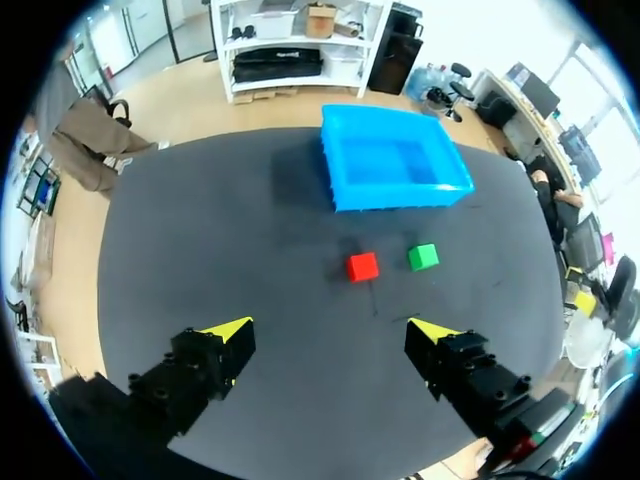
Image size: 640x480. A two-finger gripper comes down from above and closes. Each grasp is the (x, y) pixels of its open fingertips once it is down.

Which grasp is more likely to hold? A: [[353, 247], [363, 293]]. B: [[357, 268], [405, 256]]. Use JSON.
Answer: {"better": "A", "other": "finger_hits_object"}

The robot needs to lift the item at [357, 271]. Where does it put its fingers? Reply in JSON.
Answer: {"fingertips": [[340, 273], [378, 266]]}

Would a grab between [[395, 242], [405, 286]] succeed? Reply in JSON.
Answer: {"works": false, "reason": "misses"}

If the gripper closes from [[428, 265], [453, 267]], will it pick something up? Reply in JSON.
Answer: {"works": false, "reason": "finger_hits_object"}

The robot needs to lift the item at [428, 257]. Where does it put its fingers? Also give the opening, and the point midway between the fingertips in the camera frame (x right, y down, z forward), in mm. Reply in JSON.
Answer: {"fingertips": [[413, 238], [426, 279]], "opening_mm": 63, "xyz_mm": [132, 21, 287]}

